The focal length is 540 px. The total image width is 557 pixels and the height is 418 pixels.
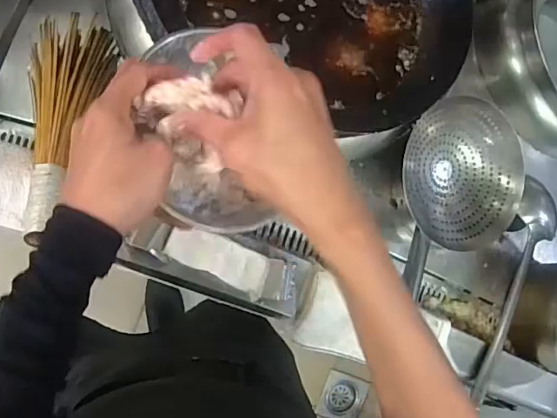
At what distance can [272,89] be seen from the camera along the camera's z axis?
325 millimetres

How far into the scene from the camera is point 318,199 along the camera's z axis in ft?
1.068

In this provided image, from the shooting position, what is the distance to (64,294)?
0.309m

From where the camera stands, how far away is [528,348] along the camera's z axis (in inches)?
34.38

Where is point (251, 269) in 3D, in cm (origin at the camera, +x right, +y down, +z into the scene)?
(-3.4, 7.8, 68.4)

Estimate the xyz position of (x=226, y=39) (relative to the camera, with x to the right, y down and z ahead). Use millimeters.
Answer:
(-30, -112, 337)

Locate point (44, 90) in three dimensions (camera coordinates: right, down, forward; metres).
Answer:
(-0.283, -0.161, 0.620)

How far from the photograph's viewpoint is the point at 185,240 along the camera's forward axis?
25.95 inches

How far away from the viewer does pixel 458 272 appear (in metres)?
0.900

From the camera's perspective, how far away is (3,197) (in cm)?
60.8

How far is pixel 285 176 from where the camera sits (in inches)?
12.91

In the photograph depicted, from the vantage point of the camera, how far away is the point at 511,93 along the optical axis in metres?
0.907
